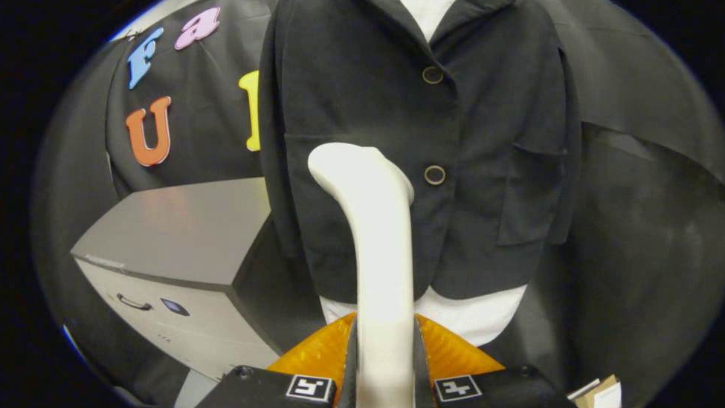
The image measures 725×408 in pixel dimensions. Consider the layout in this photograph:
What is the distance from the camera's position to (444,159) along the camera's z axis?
256mm

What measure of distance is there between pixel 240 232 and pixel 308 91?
0.21m

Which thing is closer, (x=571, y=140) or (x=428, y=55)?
(x=428, y=55)

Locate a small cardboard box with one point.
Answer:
(599,397)

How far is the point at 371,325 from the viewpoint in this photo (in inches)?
4.28

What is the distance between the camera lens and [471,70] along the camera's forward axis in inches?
8.36

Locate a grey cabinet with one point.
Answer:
(175, 247)

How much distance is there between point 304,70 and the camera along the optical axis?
220 millimetres

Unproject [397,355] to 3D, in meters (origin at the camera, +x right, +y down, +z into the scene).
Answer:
(0.015, 0.086, 0.096)

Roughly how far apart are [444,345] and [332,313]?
30.3 cm

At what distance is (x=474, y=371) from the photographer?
65 millimetres

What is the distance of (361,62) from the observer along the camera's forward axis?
21.4 cm

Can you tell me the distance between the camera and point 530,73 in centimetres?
20.3

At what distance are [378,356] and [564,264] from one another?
77.1 centimetres

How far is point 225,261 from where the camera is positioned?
0.23m

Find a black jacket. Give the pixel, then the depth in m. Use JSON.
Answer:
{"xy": [369, 98], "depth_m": 0.236}

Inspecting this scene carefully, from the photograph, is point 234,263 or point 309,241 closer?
point 234,263

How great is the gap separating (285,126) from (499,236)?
1.002 ft

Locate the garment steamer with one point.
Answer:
(376,247)

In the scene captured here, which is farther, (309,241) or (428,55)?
(309,241)

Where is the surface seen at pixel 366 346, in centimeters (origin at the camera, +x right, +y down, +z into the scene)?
(0.0, 8.2, 10.1)
